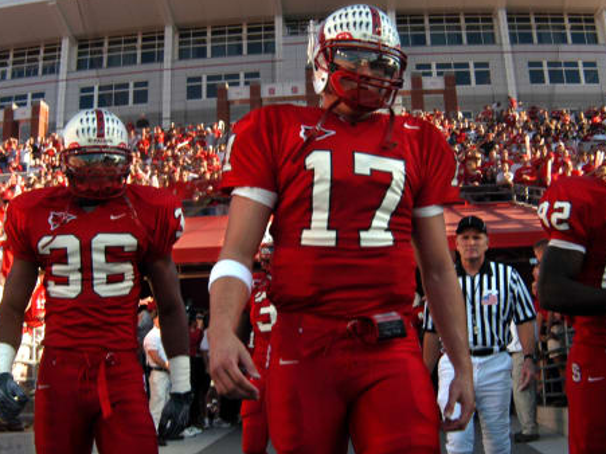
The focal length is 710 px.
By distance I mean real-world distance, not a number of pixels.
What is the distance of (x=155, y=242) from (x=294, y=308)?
157 cm

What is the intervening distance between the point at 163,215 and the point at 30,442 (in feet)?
17.2

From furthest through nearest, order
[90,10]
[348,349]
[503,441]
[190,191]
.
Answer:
[90,10] > [190,191] > [503,441] > [348,349]

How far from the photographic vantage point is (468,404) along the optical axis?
2.18m

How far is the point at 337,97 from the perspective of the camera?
2.27 m

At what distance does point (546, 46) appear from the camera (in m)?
34.5

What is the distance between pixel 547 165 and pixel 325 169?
13514mm

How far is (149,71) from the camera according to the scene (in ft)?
118

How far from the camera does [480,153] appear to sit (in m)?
17.3

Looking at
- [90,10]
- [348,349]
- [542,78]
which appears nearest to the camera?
[348,349]

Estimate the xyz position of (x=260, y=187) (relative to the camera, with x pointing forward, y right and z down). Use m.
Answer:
(2.13, -0.13, -0.12)

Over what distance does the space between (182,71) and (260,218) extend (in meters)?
34.8

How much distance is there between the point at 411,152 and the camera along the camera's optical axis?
2.30 metres

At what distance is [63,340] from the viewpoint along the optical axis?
329 centimetres

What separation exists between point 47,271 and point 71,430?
2.49ft

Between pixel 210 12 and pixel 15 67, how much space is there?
36.4 ft

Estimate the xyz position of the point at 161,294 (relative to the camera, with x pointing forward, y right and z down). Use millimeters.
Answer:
(3585, -698, 337)

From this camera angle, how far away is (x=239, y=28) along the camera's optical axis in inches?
1427

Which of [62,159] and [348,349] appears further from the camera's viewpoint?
[62,159]

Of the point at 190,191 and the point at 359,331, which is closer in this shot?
the point at 359,331

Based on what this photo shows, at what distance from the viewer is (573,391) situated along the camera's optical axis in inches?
119

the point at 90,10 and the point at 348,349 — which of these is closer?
the point at 348,349

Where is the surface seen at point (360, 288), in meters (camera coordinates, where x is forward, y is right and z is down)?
(2.09, 0.17, 0.18)
